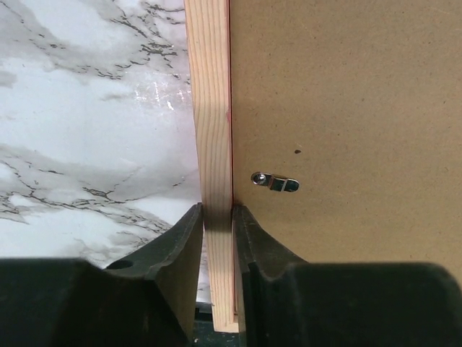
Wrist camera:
### Locate the small metal clip in 3D relative to the camera. Output x, y, z in metres, where the axes are x right, y down, z forward.
(0.024, 0.004, 0.151)

